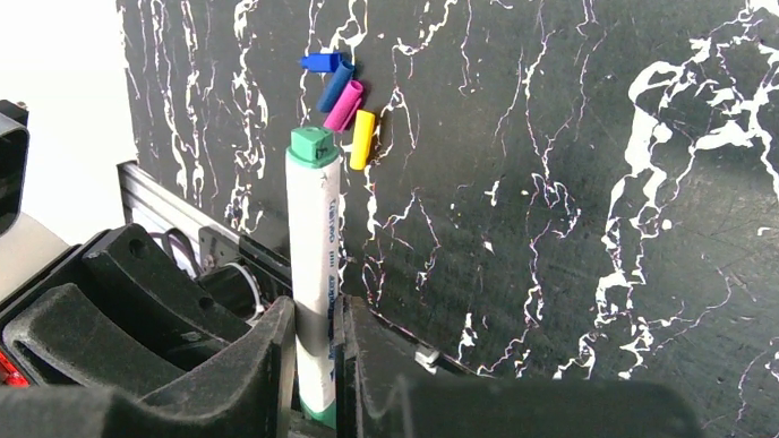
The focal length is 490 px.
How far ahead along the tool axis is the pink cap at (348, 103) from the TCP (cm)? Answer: 21.4 centimeters
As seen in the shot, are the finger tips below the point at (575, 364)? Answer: No
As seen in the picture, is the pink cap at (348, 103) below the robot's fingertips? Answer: No
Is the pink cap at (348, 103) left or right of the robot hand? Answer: Right
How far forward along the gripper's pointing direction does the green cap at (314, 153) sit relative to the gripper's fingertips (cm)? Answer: 0.9 centimeters
